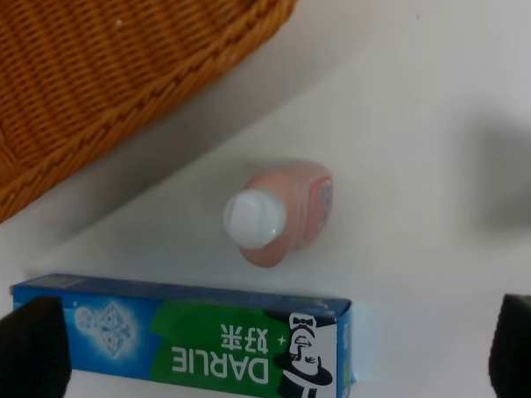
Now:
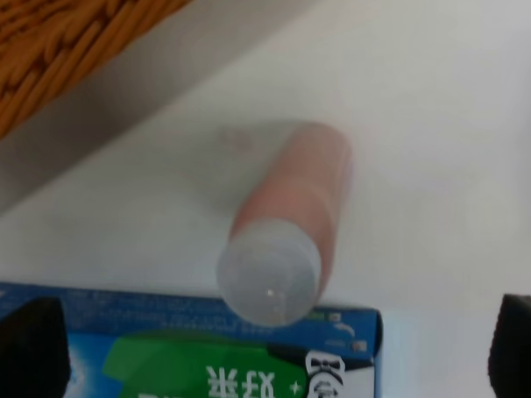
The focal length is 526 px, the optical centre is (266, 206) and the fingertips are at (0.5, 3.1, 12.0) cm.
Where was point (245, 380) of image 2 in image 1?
[247, 335]
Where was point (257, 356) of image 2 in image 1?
[256, 316]
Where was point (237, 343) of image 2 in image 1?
[243, 307]
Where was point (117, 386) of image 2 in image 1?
[158, 340]
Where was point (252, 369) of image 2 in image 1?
[252, 326]
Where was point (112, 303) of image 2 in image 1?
[161, 287]
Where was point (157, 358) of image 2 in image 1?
[188, 318]
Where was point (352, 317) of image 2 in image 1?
[330, 301]
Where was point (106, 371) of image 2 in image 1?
[151, 328]
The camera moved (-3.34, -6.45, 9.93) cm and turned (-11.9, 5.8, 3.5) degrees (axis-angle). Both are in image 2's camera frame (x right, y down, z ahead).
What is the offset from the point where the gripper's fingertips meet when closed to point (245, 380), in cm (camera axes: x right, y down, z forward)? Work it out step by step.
Same point in image 1: (247, 335)
Lens distortion: small
Corrected for the turn = (247, 335) rotated by (11.9, -5.8, -3.5) degrees = (199, 226)
Parallax in y = 226 - 380 = -154 px
Pixels from centre = 226 - 206 = 20 px
Depth = (focal length * move down - pixels from centre * move ahead) / parallax = (526 * (-6.45) - 20 * 9.93) / (-154) = (-3392.7 - 198.6) / (-154) = -3591.3 / (-154) = 23.3 cm
Right of the camera = (x - centre x) * depth / focal length = (245 - 266) * 23.3 / 526 = -0.9 cm
Down from the camera = (y - centre y) * depth / focal length = (380 - 206) * 23.3 / 526 = 7.7 cm
Offset = (right, down, depth) - fingertips = (-0.9, 7.7, 23.3) - (0.5, 3.1, 12.0) = (-1.4, 4.6, 11.3) cm
Is that point where the fingertips would close? no
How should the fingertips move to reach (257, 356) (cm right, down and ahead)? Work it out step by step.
Same point in image 1: (256, 316)
Lens distortion: small
Corrected for the turn = (256, 316) rotated by (11.9, -5.8, -3.5) degrees = (206, 208)
Parallax in y = 208 - 356 = -148 px
Pixels from centre = 208 - 206 = 2 px
Depth = (focal length * move down - pixels from centre * move ahead) / parallax = (526 * (-6.45) - 2 * 9.93) / (-148) = (-3392.7 - 19.86) / (-148) = -3412.56 / (-148) = 23.1 cm
Right of the camera = (x - centre x) * depth / focal length = (257 - 266) * 23.1 / 526 = -0.4 cm
Down from the camera = (y - centre y) * depth / focal length = (356 - 206) * 23.1 / 526 = 6.6 cm
Offset = (right, down, depth) - fingertips = (-0.4, 6.6, 23.1) - (0.5, 3.1, 12.0) = (-0.9, 3.5, 11.1) cm
Is that point where the fingertips would close? no
